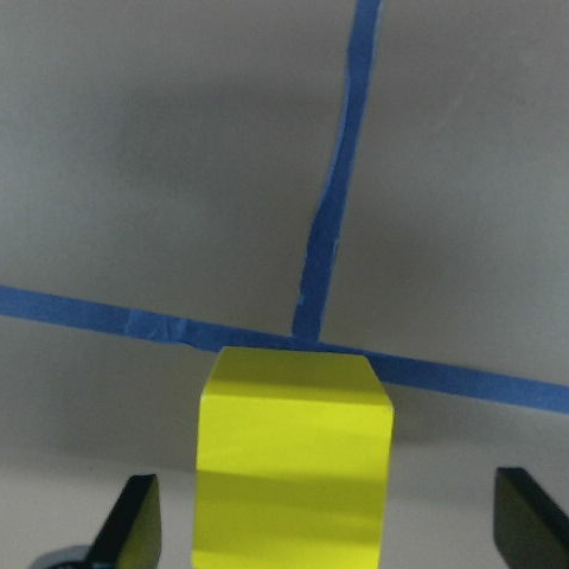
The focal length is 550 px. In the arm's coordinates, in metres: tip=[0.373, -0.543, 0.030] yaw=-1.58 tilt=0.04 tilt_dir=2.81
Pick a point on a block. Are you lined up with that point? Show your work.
Block: at (295, 464)
Going straight down, the gripper lands at: (323, 483)
Offset right in the image ≈ -0.008 m
Offset up in the image ≈ 0.013 m
Image right, in the arm's axes = (cos(yaw), sin(yaw)) = (cos(-1.58), sin(-1.58)) = (-0.009, -1.000)
Image up, in the arm's axes = (-sin(yaw), cos(yaw)) = (1.000, -0.009)
Move = offset right × image right + offset up × image up = -0.008 × (-0.009, -1.000) + 0.013 × (1.000, -0.009) = (0.013, 0.008) m
Target = tip + move = (0.373, -0.543) + (0.013, 0.008) = (0.386, -0.535) m
Length of the move = √(0.013² + 0.008²) = 0.015 m
Lined up (within 0.02 m)? 0.015 < 0.02, so yes
